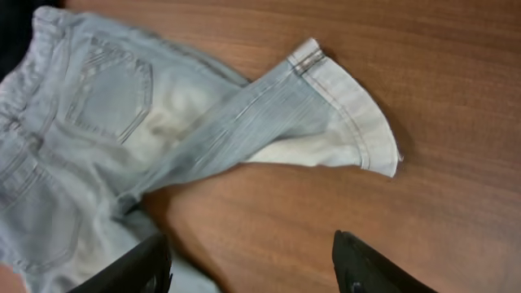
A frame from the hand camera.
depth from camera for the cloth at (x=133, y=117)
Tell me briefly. It's roughly 35.7 centimetres from the lens.
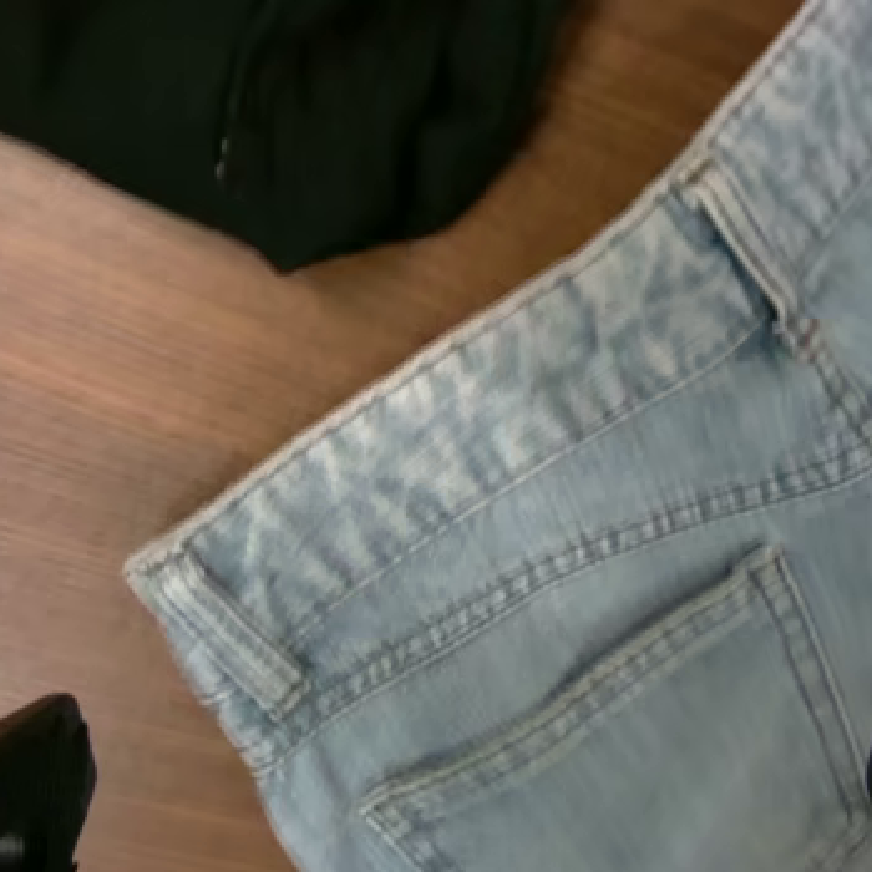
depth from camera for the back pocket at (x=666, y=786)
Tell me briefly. It's roughly 23.9 centimetres from the lens.
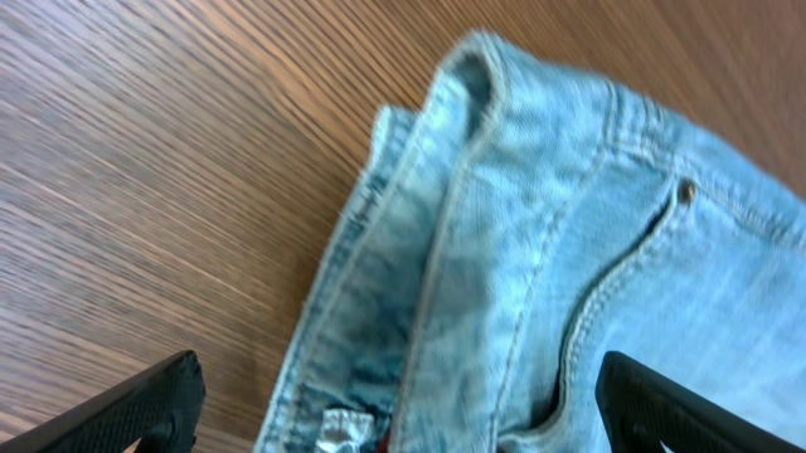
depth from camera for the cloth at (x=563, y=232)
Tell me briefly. It's roughly 17.8 centimetres from the lens.
